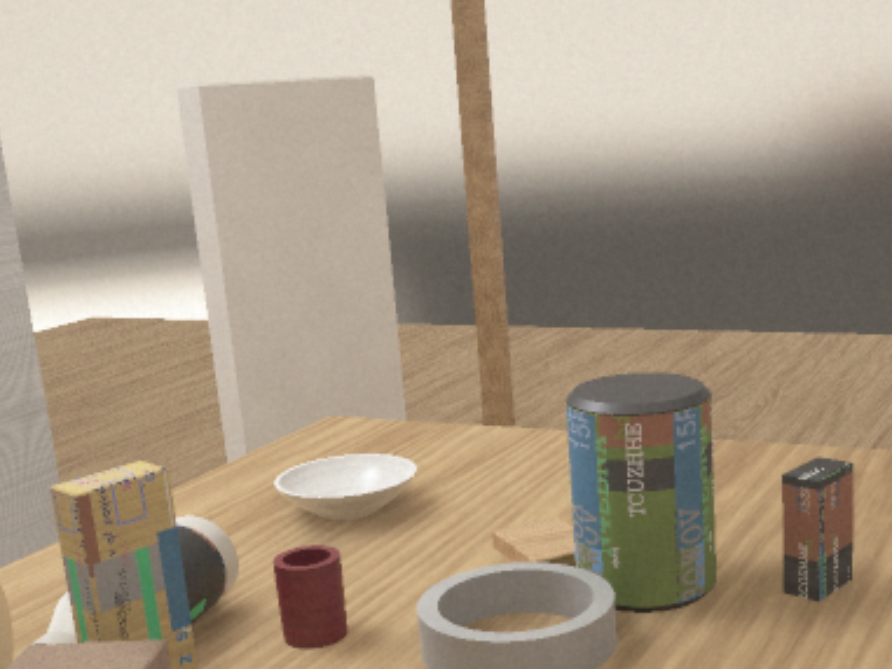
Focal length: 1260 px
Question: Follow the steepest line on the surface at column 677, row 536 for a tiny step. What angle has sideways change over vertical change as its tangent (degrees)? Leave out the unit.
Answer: 0

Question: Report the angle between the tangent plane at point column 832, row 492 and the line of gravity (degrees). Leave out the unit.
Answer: 0

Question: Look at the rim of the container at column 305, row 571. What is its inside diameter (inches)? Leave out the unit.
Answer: 1

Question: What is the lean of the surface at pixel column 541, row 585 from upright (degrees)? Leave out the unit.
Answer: 0

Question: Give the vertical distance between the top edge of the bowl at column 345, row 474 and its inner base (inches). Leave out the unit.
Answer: 1

